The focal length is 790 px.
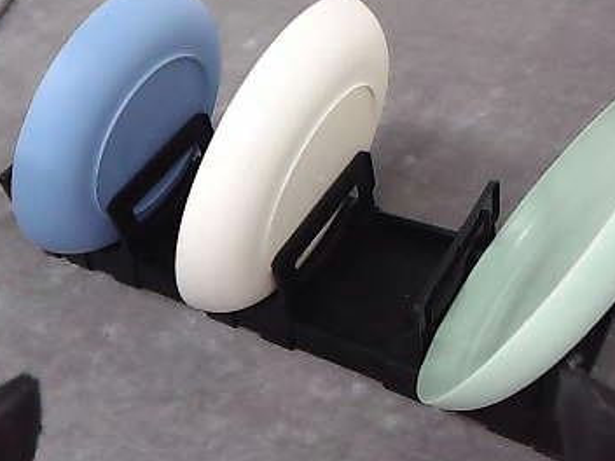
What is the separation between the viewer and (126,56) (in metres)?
0.455

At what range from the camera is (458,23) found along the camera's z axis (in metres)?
0.707

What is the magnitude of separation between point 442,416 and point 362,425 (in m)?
0.045

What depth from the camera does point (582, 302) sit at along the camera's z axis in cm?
30.1

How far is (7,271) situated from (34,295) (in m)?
0.041

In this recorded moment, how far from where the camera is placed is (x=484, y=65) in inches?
25.87

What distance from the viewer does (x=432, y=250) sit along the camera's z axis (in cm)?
52.0

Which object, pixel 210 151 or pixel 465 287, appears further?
pixel 465 287

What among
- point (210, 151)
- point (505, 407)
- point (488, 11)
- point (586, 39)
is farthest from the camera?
point (488, 11)

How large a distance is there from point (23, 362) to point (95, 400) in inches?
2.77

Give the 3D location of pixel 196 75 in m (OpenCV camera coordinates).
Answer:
(-0.075, -0.105, 0.533)

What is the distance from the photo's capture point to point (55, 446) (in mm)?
481

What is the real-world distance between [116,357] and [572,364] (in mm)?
287

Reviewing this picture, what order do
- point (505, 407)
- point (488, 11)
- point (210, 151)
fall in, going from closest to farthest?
point (210, 151), point (505, 407), point (488, 11)

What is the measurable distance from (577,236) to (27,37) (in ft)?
2.183

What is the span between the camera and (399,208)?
56.3 centimetres

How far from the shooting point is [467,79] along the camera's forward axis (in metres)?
0.649

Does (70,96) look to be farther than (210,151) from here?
Yes

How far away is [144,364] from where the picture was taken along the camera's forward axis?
0.512 m

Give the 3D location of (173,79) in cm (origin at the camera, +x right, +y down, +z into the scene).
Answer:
(-8.7, -9.8, 50.9)

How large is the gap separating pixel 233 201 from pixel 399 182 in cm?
22.3

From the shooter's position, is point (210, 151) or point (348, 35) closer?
point (210, 151)

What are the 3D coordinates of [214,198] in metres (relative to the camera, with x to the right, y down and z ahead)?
(-0.045, -0.016, 0.382)
